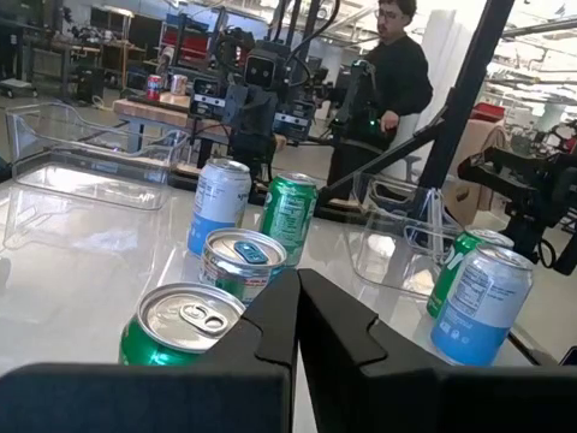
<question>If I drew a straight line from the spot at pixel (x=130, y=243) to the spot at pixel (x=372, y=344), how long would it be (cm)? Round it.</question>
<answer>48cm</answer>
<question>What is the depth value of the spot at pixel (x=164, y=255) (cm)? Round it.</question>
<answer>48cm</answer>
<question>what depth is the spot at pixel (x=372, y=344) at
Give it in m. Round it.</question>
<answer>0.06m</answer>
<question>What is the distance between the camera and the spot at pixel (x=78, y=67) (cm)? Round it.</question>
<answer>417cm</answer>
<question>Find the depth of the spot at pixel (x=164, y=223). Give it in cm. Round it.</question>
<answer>57cm</answer>
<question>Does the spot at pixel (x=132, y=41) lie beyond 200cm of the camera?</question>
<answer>Yes</answer>
